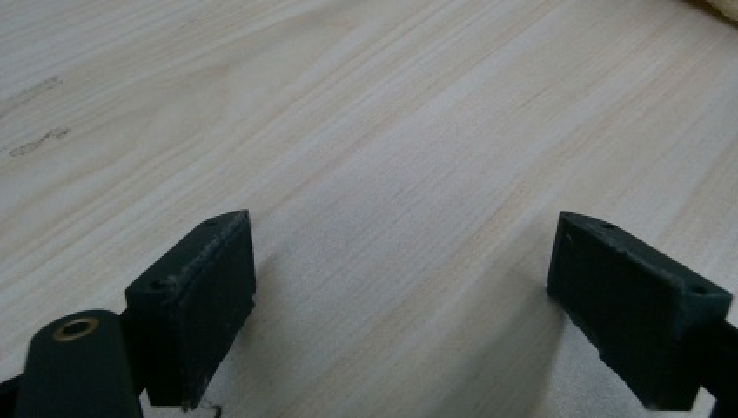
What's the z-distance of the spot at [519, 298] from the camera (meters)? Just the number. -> 0.10
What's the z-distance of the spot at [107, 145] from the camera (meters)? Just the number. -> 0.13
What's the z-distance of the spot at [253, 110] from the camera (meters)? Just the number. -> 0.13
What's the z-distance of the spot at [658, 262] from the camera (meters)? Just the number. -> 0.07
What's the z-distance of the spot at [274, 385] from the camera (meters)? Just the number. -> 0.09
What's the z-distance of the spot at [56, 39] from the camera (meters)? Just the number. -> 0.15
